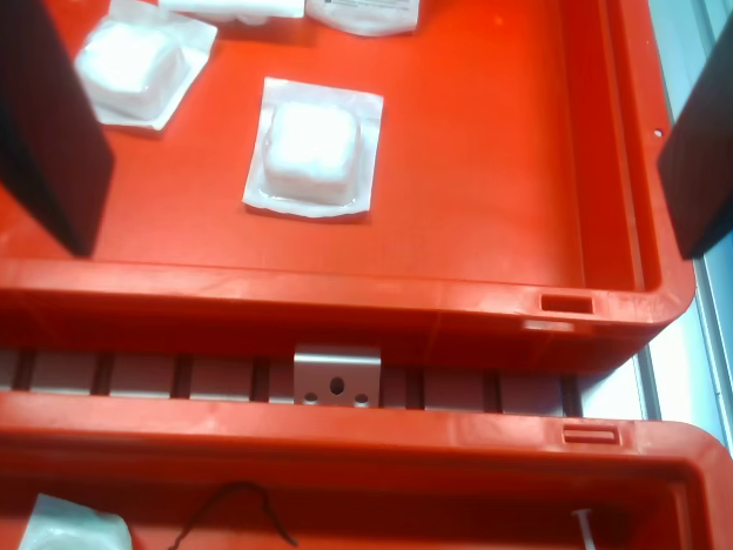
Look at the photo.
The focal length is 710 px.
distance from camera to the spot at pixel (204, 363) (cm): 36.8
closer to viewer the spot at pixel (309, 364) vs the spot at pixel (328, 173): spot at pixel (309, 364)
the spot at pixel (375, 288) distance to camera (cm): 30.7
the spot at pixel (528, 418) z-depth (cm): 28.3
measured depth of the spot at pixel (403, 314) (cm): 30.9
